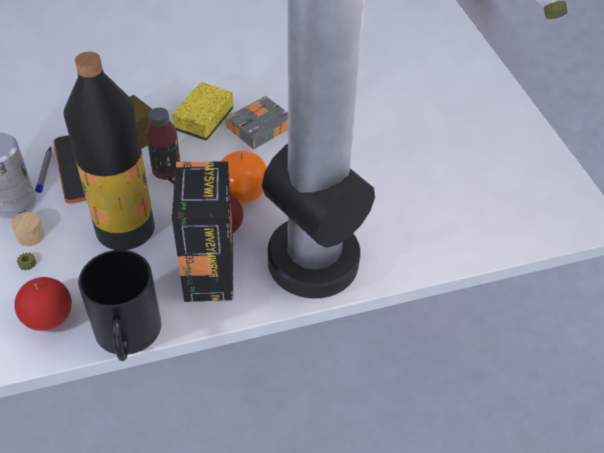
What's the camera's distance to the point at (325, 311) (centimeters)?
about 105.5 cm
What's the camera depth reading for the box seen at (258, 122) (centimeters)?
about 127.0 cm
Is the point at (534, 166) set back farther from the camera than the point at (341, 192)?
yes
How far apart, point to point, are the bottle seen at (109, 156) and the box seen at (258, 122) (centimeters)?
about 35.7 cm
Quick one: depth of the can seen at (3, 174) (centimeters)?
about 107.5 cm
Which is closer to the camera if you compare the bottle seen at (109, 156) and the point at (100, 383)?
the bottle seen at (109, 156)
